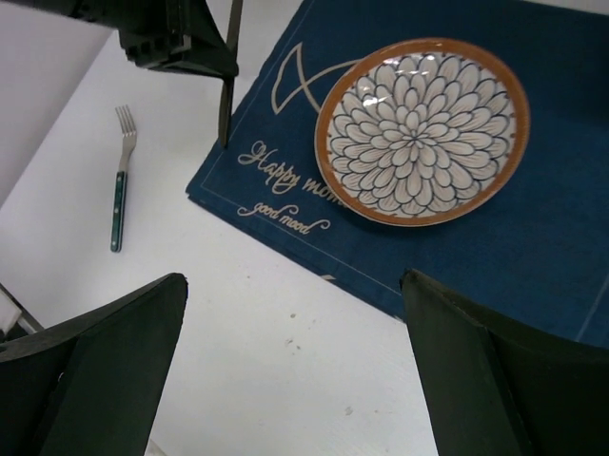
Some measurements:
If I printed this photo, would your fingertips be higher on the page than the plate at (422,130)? No
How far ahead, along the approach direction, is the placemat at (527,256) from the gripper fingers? Approx. 12.0 centimeters
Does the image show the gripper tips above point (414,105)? No
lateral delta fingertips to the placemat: Right: 20.9 centimeters
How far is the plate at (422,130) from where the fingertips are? Approx. 30.7 centimeters
